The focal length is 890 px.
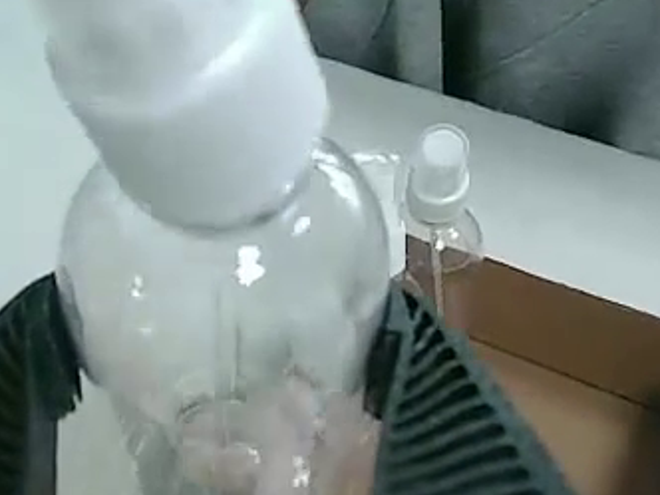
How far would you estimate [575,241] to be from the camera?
18.93 inches

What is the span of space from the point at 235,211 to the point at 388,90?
19.15 inches

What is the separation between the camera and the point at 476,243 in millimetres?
348

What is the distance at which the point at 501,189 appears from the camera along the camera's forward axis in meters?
0.507

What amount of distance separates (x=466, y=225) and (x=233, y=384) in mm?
228

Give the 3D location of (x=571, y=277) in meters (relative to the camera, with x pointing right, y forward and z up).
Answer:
(0.119, 0.464, -0.014)

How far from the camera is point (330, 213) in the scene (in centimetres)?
10.9

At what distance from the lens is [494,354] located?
426mm

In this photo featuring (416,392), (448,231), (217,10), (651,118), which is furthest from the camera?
(651,118)

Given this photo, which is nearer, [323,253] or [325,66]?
[323,253]

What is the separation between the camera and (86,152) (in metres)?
0.527

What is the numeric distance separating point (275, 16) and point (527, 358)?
1.191ft

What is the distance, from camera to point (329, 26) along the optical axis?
616mm

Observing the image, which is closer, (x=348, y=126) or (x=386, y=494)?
(x=386, y=494)

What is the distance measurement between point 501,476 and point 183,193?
0.141 ft

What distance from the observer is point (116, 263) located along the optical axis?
0.109 m

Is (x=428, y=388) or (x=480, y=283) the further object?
(x=480, y=283)

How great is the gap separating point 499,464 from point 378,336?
32 mm

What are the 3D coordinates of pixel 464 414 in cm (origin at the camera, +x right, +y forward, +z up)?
(1.5, 10.3, -1.8)

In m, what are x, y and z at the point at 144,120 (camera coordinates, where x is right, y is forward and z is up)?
(-0.017, 0.079, 0.011)

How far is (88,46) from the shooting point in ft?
0.237

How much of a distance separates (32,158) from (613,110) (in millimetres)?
344

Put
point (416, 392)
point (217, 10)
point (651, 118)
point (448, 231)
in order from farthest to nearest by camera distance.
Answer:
point (651, 118)
point (448, 231)
point (416, 392)
point (217, 10)
